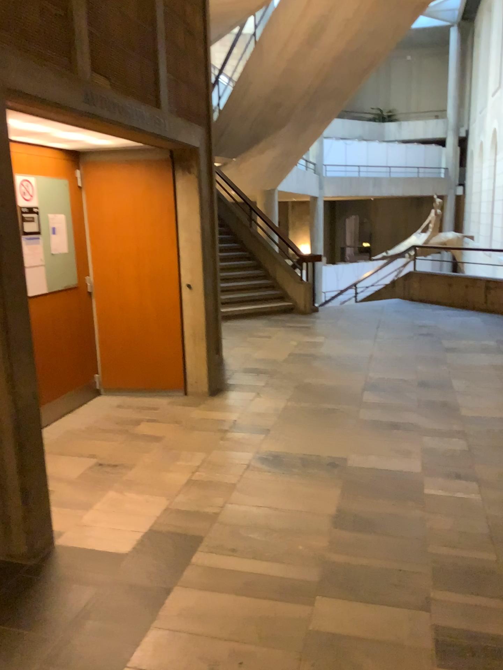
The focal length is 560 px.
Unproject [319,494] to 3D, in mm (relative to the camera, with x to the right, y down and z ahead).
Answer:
(384, 928, 3088)

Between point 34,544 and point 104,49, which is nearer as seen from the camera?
point 34,544

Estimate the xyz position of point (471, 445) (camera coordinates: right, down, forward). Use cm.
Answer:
(146, 77, 366)

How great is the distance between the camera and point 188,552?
2.59m

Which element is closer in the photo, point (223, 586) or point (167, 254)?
point (223, 586)

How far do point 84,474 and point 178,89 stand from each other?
330 centimetres

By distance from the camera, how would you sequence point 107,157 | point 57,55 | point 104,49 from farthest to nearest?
1. point 107,157
2. point 104,49
3. point 57,55

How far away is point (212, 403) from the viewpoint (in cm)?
463

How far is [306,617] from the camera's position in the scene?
2.15 metres

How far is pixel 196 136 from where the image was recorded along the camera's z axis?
14.6ft

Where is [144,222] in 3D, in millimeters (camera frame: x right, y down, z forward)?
(-886, -877, 4637)

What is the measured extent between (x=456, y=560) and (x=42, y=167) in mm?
3750

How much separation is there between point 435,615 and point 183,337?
313cm

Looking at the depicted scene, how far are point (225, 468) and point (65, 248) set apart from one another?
2.27m

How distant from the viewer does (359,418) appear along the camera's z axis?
13.7ft

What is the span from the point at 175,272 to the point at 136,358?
85 cm

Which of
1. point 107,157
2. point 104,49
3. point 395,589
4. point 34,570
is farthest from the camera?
point 107,157

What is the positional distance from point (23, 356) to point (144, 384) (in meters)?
2.47

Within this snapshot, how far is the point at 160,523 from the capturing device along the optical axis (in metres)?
2.83

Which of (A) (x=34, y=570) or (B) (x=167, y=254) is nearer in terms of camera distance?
(A) (x=34, y=570)

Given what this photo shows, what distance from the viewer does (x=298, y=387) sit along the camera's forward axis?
491cm

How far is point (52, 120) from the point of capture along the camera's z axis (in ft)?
10.0

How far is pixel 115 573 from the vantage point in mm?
2447
